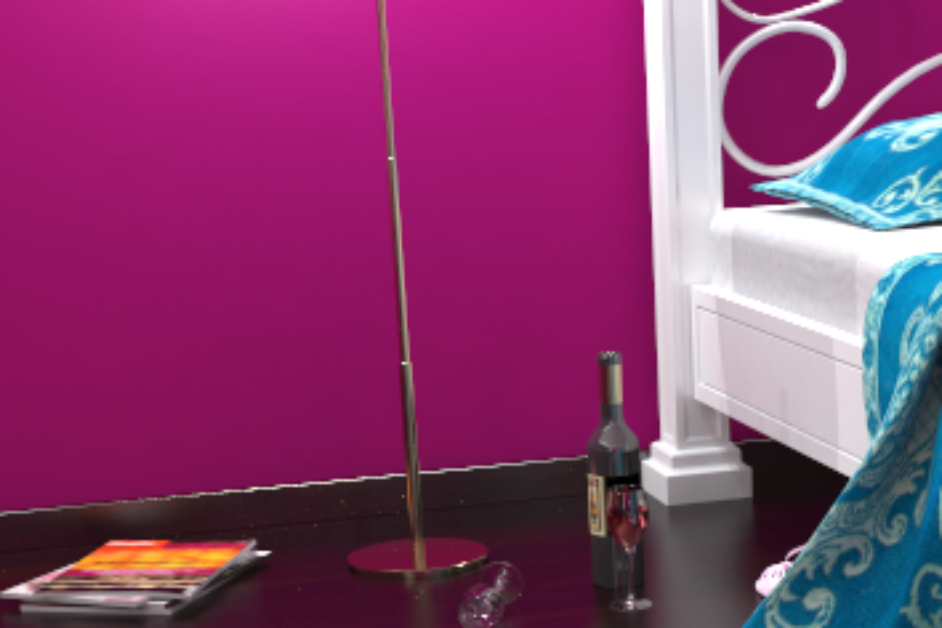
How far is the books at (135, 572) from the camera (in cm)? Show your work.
Edge pixels: (5, 597), (265, 554)
True size ≈ 36.5 cm
Size in the image = √((265 − 5)² + (597 − 554)²) = 264 px
Focal length ≈ 2360 px
Distance from the camera = focal length × true size / size in the image = 2360 × 36.5 / 264 = 326.3 cm
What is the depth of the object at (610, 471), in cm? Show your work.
Edge pixels: (608, 350), (621, 595)
True size ≈ 32.4 cm
Size in the image = √((621 − 608)² + (595 − 350)²) = 245 px
Distance from the camera = focal length × true size / size in the image = 2360 × 32.4 / 245 = 312.1 cm
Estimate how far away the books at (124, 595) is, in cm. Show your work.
Edge pixels: (6, 597), (202, 598)
True size ≈ 27.3 cm
Size in the image = √((202 − 6)² + (598 − 597)²) = 196 px
Distance from the camera = focal length × true size / size in the image = 2360 × 27.3 / 196 = 328.7 cm
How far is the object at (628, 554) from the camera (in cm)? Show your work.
Edge pixels: (626, 481), (630, 611)
True size ≈ 16.6 cm
Size in the image = √((630 − 626)² + (611 − 481)²) = 130 px
Distance from the camera = focal length × true size / size in the image = 2360 × 16.6 / 130 = 301.4 cm
